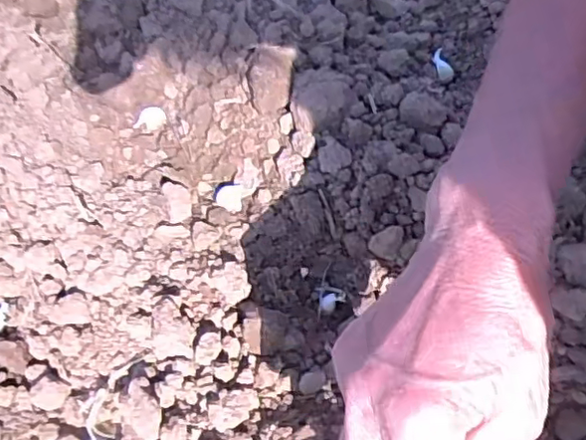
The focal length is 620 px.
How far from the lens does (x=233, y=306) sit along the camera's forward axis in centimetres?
38.9

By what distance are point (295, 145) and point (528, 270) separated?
0.756 ft

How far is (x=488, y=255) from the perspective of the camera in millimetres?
226

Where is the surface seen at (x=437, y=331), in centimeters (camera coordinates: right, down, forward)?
(5.1, 4.0, 21.7)

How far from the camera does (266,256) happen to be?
0.42 m

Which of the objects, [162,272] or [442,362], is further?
[162,272]

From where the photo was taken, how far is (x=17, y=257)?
42.3 centimetres

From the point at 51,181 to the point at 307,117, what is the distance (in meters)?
0.18

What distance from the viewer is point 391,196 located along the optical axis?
15.42 inches

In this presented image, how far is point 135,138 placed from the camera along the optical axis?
18.50 inches

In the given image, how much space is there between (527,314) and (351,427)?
0.07m

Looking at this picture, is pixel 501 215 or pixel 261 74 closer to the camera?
pixel 501 215

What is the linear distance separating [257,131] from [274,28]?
8.5cm

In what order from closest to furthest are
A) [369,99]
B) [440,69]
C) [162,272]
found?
[162,272]
[369,99]
[440,69]

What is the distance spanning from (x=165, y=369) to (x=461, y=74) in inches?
12.51

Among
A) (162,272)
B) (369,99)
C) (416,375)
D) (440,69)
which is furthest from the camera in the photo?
(440,69)

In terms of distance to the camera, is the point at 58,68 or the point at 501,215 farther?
the point at 58,68

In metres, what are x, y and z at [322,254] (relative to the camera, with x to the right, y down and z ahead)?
(0.020, 0.023, 0.409)

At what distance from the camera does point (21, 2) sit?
0.54 meters

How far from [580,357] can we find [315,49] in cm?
27.5

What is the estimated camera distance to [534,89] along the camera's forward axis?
23.0 centimetres

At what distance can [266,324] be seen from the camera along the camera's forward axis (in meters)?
0.36

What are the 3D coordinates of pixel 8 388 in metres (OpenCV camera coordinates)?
(-0.179, 0.106, 0.386)
